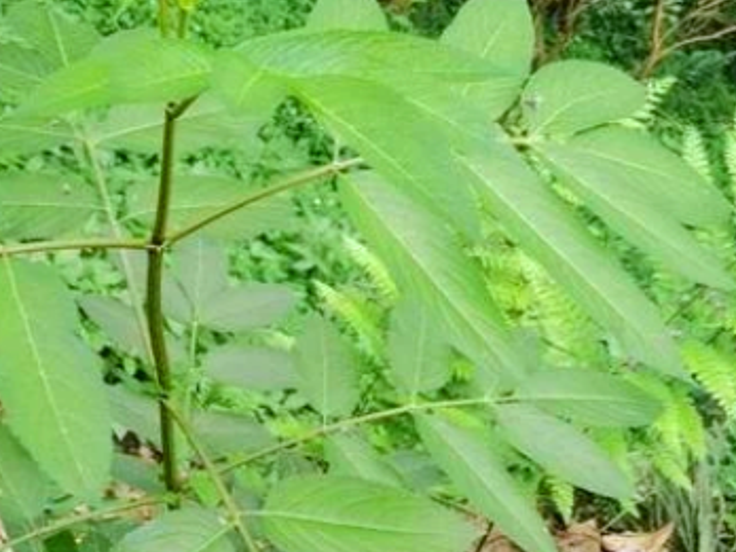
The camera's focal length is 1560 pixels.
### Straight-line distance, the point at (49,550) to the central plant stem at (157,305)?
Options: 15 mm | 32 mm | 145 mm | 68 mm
145 mm

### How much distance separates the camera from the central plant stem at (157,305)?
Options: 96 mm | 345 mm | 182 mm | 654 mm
654 mm

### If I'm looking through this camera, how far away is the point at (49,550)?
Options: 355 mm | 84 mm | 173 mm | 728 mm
728 mm

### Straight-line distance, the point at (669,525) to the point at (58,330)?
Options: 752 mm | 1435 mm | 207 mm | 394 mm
752 mm

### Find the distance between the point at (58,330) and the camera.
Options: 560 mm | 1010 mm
560 mm

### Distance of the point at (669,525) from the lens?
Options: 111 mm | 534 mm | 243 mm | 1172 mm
1172 mm

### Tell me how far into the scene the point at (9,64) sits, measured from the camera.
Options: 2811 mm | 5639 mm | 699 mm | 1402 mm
699 mm

